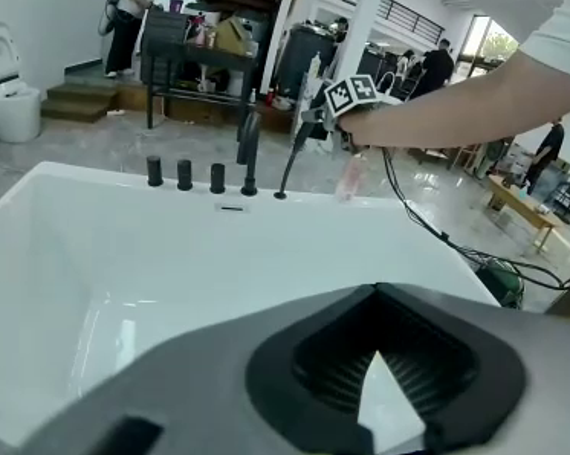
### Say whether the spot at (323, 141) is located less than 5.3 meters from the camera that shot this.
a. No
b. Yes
b

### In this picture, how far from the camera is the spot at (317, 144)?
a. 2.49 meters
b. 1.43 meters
a

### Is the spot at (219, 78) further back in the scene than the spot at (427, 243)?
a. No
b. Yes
b

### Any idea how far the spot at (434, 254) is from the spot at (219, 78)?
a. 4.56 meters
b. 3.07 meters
b

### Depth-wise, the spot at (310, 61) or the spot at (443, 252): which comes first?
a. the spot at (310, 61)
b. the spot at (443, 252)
b

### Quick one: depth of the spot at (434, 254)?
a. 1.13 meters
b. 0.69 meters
b

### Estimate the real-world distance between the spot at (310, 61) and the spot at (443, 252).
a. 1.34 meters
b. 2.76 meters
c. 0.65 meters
b

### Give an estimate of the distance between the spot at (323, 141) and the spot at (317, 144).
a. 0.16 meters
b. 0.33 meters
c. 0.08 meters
c

